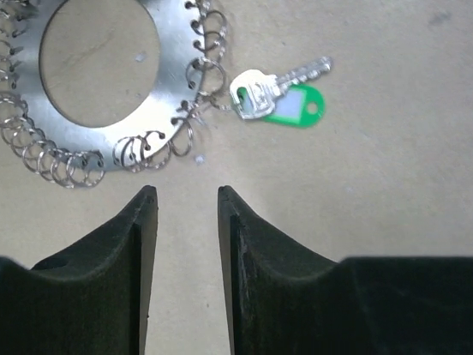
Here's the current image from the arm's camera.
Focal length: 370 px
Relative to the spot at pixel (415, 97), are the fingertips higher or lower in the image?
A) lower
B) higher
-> A
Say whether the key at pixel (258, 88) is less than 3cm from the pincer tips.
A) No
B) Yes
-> A
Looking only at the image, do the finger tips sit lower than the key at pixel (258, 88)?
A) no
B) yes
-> B
